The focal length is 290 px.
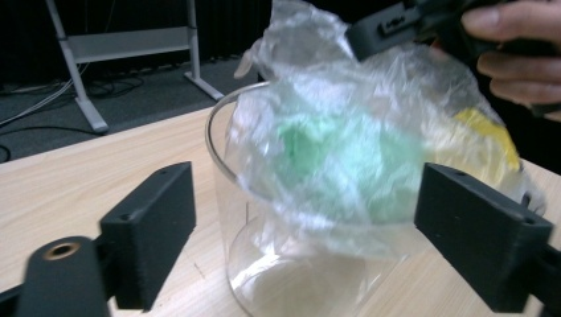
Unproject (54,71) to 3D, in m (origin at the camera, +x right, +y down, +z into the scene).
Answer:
(-1.478, -0.569, 1.864)

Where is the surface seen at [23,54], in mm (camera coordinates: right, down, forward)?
(-1561, -632, 1730)

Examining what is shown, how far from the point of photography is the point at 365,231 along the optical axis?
0.131 metres

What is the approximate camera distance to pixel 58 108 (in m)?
1.711

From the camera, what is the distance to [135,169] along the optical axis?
370mm

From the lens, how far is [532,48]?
181 mm

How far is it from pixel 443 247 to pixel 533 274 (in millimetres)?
23

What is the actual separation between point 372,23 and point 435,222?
14.3 centimetres

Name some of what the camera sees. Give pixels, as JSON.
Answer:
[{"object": "thin plastic bag", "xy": [344, 147]}, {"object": "clear round jar", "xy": [265, 264]}]

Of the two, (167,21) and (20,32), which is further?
(167,21)

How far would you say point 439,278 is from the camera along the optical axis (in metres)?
0.293

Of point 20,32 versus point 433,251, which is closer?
point 433,251

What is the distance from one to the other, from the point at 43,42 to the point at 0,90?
1.258 feet

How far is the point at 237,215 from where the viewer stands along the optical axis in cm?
16.1

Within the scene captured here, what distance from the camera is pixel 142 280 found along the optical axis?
0.066 metres

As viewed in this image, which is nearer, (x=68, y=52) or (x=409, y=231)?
(x=409, y=231)

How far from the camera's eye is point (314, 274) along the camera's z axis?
6.66 inches

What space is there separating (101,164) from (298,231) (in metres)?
0.338
